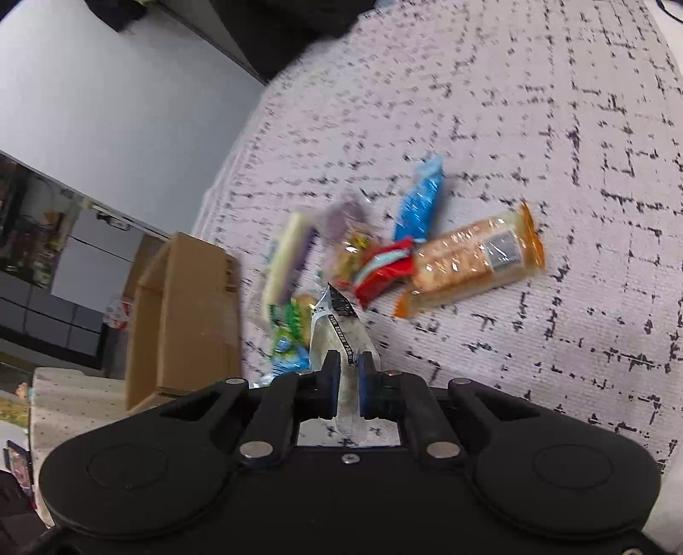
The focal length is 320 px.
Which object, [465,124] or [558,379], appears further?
[465,124]

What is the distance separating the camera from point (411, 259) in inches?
7.76

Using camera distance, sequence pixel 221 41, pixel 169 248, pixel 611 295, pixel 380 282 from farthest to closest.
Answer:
pixel 221 41
pixel 169 248
pixel 380 282
pixel 611 295

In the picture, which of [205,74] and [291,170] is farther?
[205,74]

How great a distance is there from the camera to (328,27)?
1.302 feet

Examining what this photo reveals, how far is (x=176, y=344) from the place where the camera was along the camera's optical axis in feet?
0.870

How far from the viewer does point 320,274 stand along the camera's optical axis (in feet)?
0.953

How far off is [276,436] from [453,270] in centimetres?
14.2

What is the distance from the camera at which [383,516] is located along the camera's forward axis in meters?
0.040

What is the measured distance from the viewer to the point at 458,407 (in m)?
0.078

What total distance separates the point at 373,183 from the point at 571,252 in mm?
179

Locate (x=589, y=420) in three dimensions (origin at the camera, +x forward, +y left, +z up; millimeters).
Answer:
(123, -129, -75)

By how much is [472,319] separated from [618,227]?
0.111 meters

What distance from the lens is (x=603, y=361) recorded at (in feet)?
0.421

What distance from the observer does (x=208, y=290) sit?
0.327 meters

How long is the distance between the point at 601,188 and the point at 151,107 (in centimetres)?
149.2

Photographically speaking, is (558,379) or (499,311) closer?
(558,379)

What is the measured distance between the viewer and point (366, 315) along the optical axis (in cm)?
23.4

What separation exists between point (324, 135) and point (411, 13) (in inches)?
9.44

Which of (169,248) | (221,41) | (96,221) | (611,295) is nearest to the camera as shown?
(611,295)

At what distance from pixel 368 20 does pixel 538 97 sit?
349 millimetres

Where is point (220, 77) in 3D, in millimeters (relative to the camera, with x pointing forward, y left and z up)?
(1191, 615, 959)

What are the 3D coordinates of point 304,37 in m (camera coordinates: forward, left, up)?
(0.456, 0.085, 0.445)
